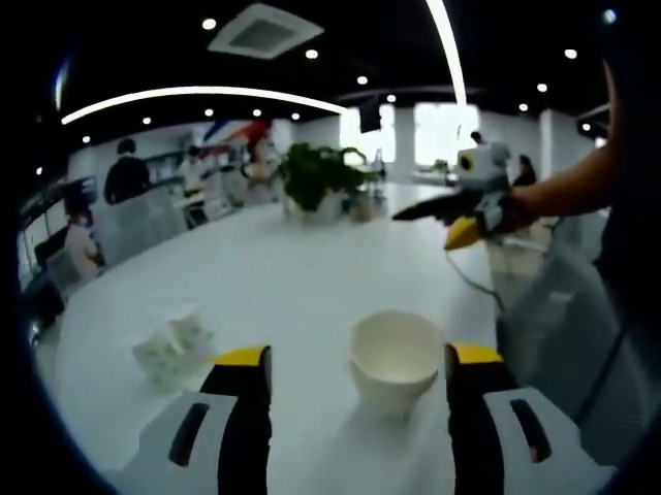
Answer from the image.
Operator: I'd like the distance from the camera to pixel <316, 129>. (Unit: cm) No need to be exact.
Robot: Roughly 593 cm from the viewpoint.
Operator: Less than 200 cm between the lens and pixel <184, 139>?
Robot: no
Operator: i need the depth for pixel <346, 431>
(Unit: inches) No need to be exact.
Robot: Depth: 6 in.
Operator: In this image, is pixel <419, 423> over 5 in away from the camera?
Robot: yes
